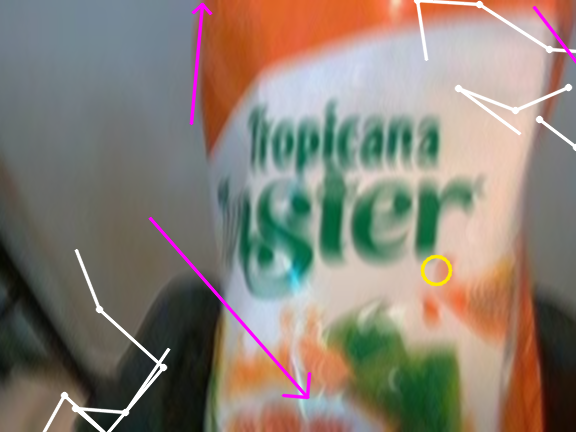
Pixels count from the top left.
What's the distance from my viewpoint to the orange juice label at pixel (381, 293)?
about 61 millimetres
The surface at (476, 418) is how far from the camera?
about 59 millimetres
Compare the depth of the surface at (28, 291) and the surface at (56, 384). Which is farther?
the surface at (56, 384)
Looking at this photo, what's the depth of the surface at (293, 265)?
about 63 millimetres
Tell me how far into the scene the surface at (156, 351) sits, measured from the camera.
about 71 millimetres
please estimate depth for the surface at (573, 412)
about 66 millimetres
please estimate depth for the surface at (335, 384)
about 60 millimetres
